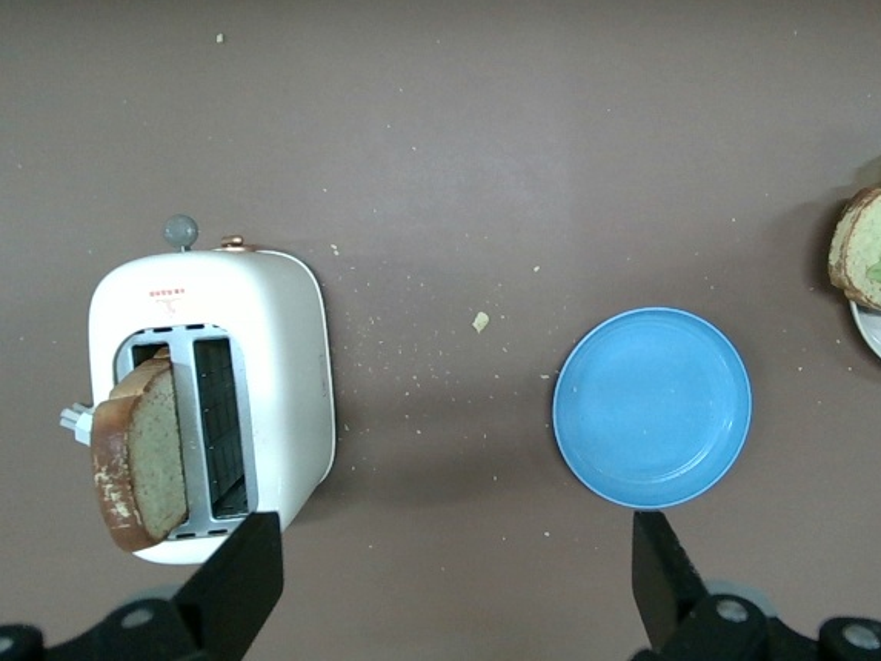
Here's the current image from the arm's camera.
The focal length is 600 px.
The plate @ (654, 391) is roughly 198 mm across.
